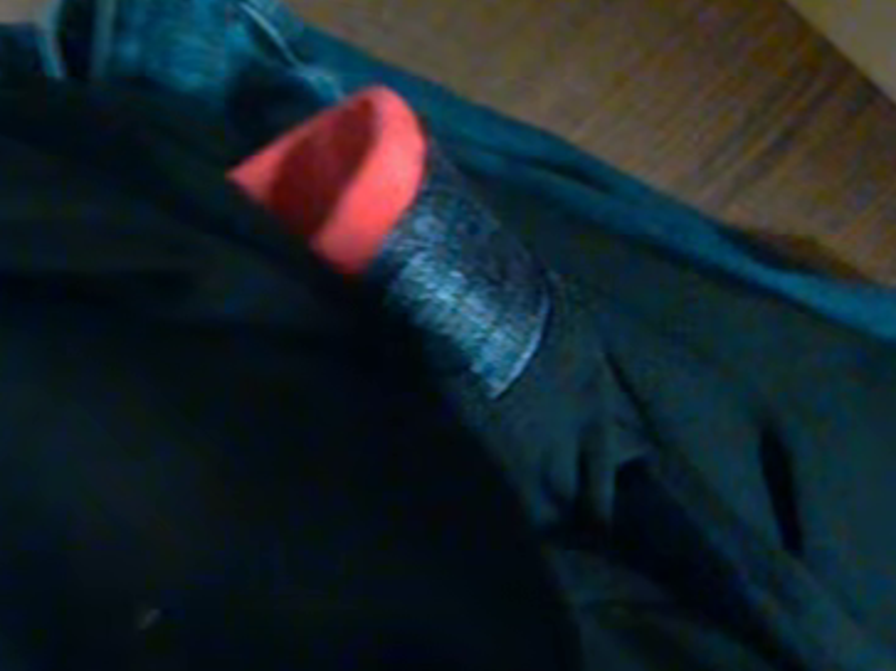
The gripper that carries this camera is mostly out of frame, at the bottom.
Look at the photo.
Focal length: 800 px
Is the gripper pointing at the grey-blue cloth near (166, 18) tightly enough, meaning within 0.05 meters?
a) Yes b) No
b

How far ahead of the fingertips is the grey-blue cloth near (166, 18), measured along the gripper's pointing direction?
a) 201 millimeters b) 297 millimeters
a

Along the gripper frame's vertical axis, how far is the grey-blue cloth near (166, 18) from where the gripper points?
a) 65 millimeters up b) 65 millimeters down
a

